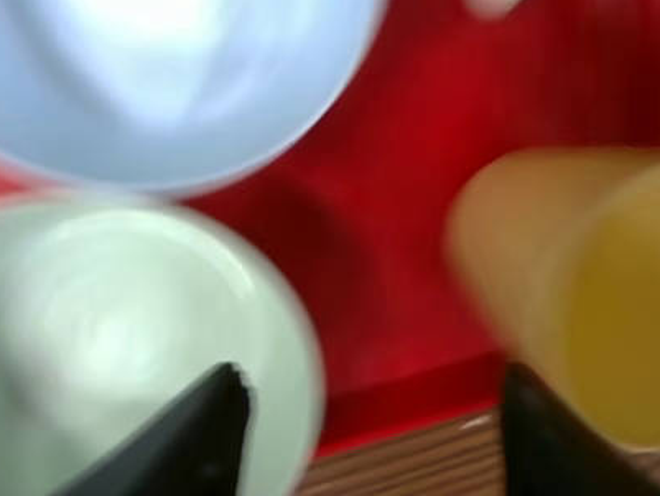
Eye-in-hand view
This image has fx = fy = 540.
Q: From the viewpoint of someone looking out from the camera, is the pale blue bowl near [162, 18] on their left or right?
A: left
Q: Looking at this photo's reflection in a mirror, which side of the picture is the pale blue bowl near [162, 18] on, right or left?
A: right
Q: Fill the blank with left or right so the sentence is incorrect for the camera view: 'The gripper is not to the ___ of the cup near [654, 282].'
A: left
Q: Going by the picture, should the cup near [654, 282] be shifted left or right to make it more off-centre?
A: right
